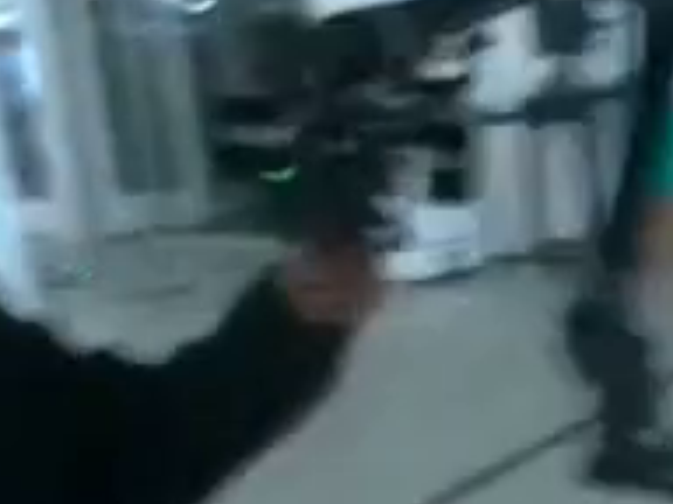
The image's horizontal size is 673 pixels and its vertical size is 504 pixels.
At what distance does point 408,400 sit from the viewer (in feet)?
13.80

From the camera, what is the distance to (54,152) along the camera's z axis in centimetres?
546.2

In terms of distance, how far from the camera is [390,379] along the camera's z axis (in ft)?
14.95

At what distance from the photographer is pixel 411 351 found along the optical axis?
4.94 metres

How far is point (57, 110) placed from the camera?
17.911 ft

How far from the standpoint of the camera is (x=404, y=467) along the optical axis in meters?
3.53

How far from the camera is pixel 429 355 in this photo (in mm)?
4849

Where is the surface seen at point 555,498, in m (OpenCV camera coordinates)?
(0.601, 0.685, 3.109)

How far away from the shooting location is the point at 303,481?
356.7cm

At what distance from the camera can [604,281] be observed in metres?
0.86
